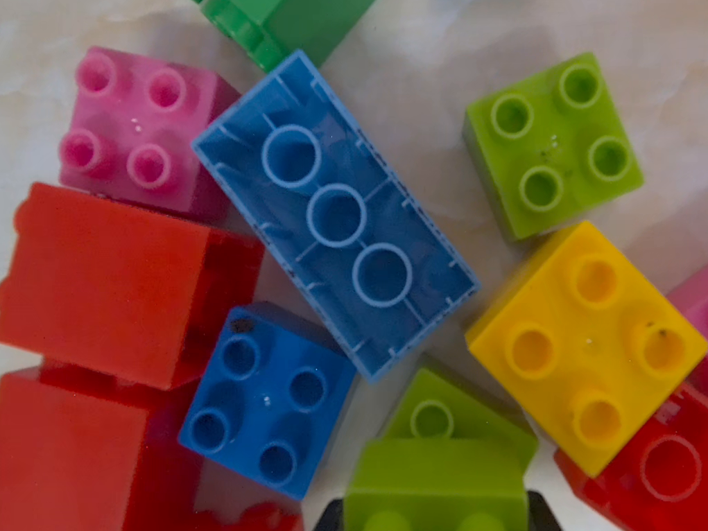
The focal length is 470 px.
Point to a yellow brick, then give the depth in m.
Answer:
[584, 344], 0.078 m

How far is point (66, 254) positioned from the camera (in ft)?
0.352

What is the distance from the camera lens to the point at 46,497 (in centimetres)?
10.9

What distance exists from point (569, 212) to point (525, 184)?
0.012 m

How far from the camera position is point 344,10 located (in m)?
0.118

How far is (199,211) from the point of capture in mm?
118

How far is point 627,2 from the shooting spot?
0.112 m

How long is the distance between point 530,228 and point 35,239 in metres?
0.103

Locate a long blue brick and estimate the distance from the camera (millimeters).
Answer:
(334, 215), 109 millimeters

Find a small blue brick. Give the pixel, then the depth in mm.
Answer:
[266,398], 111 mm

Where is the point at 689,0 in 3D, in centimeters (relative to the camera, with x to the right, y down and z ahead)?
(8.9, -6.6, 10.9)

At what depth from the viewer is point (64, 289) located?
0.108m

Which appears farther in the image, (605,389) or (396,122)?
(396,122)

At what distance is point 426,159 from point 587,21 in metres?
0.055

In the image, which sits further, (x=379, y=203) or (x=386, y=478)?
(x=379, y=203)

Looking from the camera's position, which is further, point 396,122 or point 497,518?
point 396,122

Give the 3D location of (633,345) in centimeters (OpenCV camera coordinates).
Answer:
(5.0, 1.3, 7.5)

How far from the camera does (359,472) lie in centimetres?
9.1

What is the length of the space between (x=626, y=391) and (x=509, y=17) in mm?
93

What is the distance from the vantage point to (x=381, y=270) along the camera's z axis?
10.7 centimetres
